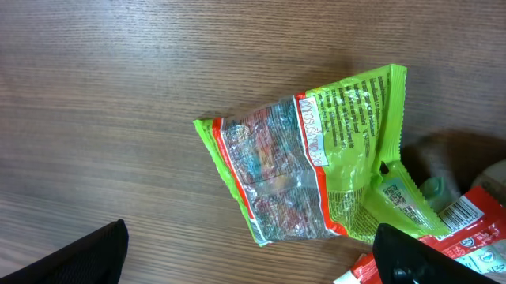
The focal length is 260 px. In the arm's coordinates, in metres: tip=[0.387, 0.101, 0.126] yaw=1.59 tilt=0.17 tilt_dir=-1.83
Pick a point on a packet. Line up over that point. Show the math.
Packet: pixel (299, 153)
Spot straight below the gripper: (274, 134)
Error right in the image ≈ 0.019 m
Error up in the image ≈ -0.010 m
Image right, in the arm's axes = (cos(yaw), sin(yaw)) = (cos(1.59), sin(1.59)) = (-0.019, 1.000)
Image up, in the arm's axes = (-sin(yaw), cos(yaw)) = (-1.000, -0.019)
Move = error right × image right + error up × image up = 0.019 × (-0.019, 1.000) + (-0.010) × (-1.000, -0.019) = (0.010, 0.019) m
Goal = tip + move = (0.387, 0.101) + (0.010, 0.019) = (0.397, 0.120) m
Distance to move = √(0.010² + 0.019²) = 0.021 m
Lined up before the move (within 0.02 m)? 0.021 ≥ 0.02, so no
